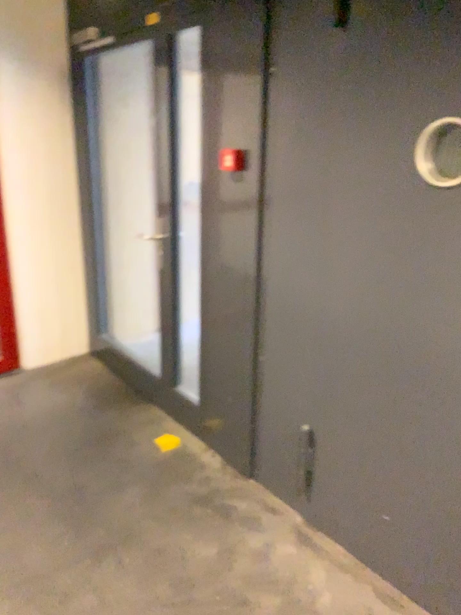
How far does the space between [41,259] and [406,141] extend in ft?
8.72

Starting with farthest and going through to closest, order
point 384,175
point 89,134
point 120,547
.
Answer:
1. point 89,134
2. point 120,547
3. point 384,175

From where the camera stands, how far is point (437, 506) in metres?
1.72

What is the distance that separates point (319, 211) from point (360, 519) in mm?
1199

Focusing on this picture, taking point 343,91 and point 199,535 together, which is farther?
point 199,535

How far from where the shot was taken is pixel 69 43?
3311 millimetres

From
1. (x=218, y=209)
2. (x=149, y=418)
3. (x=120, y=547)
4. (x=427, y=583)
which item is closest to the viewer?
(x=427, y=583)

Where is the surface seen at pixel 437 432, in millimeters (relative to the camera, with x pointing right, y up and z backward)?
(672, -426, -1679)

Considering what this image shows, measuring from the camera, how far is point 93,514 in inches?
88.0

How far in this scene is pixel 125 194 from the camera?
3.79 metres

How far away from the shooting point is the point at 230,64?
2.18 meters

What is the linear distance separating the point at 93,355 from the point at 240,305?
1.79 meters

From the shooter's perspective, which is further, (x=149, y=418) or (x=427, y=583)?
(x=149, y=418)

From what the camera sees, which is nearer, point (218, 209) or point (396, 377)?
point (396, 377)

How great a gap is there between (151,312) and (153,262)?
1.34ft

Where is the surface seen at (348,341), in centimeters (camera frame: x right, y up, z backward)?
(44, -15, -193)

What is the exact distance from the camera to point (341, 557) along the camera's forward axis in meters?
2.05

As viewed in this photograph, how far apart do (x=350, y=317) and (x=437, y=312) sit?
0.36 meters

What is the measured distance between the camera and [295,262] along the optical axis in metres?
2.09

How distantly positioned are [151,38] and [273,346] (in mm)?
1871

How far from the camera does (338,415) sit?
6.68 feet

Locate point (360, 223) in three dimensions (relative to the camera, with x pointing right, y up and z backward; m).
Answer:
(0.45, 0.27, -1.80)

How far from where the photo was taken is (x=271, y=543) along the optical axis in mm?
2107
